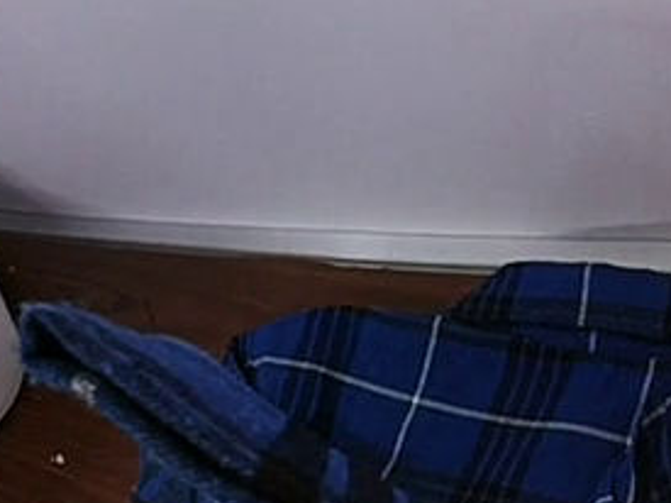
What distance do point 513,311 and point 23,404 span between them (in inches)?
14.66

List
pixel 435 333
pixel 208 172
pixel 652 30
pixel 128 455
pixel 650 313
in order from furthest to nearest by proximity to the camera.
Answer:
pixel 208 172 > pixel 128 455 > pixel 435 333 > pixel 650 313 > pixel 652 30

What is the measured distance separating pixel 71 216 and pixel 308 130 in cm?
31.4

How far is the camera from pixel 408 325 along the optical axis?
46.5 cm

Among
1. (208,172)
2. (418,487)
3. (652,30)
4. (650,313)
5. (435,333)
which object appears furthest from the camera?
(208,172)

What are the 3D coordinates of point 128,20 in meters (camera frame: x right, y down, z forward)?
(-0.121, -0.131, 0.457)

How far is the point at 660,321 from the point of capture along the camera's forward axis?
0.382 meters

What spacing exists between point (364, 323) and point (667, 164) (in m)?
0.190

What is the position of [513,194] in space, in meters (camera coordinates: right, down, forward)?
(0.103, -0.033, 0.472)

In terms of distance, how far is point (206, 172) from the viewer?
1.870 feet

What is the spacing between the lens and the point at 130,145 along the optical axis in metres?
0.578

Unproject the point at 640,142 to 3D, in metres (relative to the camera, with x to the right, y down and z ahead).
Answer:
(0.156, -0.053, 0.401)

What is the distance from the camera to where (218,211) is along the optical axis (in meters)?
0.610

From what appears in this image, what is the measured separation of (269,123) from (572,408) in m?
0.242

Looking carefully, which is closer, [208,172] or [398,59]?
[398,59]

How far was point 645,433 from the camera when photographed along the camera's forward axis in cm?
35.9

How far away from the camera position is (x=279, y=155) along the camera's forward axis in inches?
20.45

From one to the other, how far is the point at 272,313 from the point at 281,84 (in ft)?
0.520

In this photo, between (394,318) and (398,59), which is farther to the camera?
(394,318)

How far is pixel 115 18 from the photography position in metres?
0.458

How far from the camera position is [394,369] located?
45.8cm

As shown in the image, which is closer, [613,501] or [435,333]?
[613,501]

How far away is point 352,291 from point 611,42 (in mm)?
240
